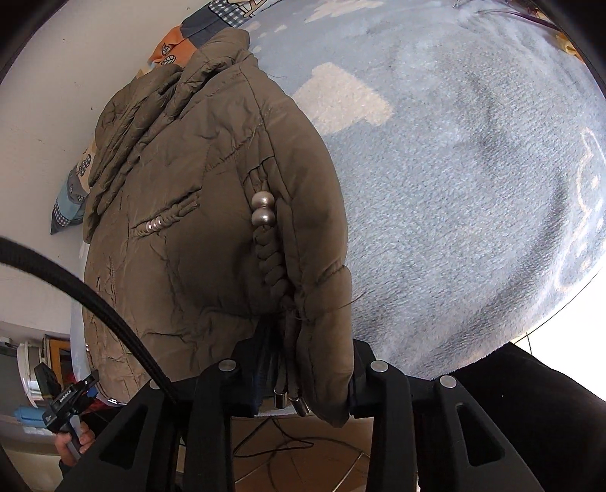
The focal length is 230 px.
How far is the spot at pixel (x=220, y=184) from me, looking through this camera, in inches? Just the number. 5.1
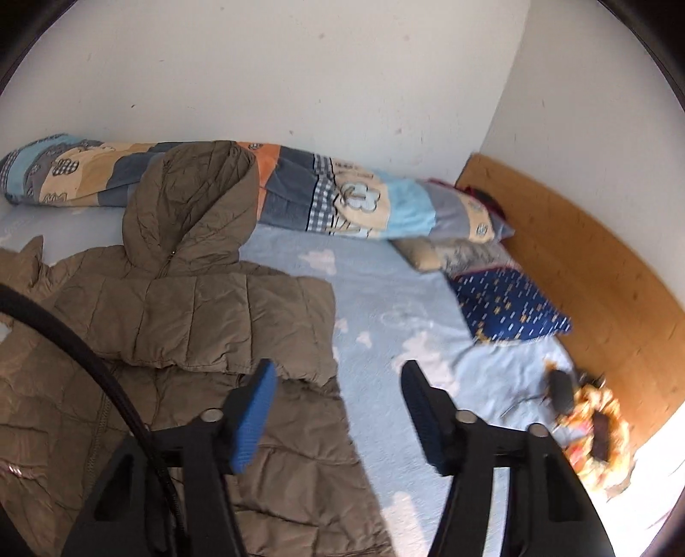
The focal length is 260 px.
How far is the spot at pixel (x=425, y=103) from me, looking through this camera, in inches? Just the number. 34.0
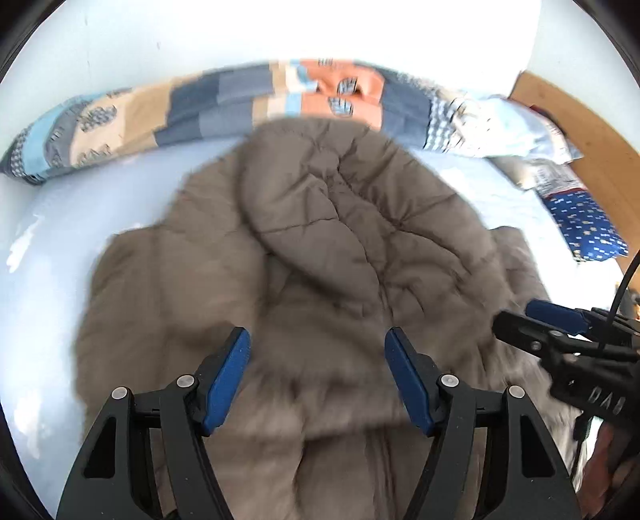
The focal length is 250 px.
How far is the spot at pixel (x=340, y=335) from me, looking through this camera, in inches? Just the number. 6.1
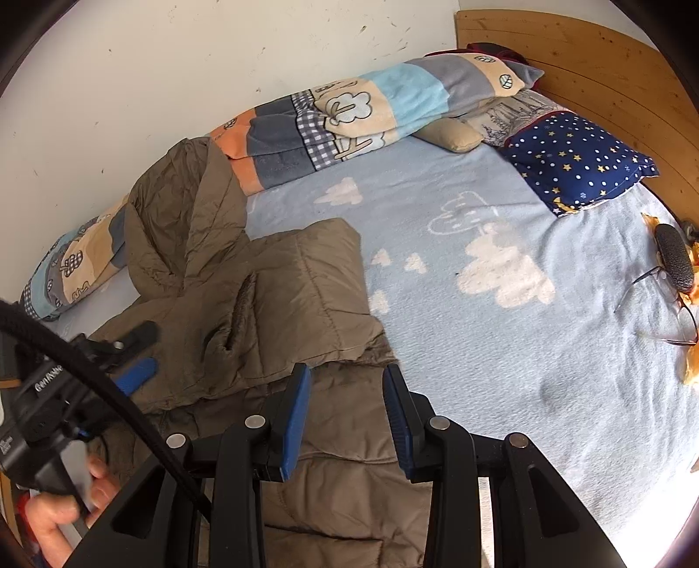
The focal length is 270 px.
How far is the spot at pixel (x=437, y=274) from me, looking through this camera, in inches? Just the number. 11.8
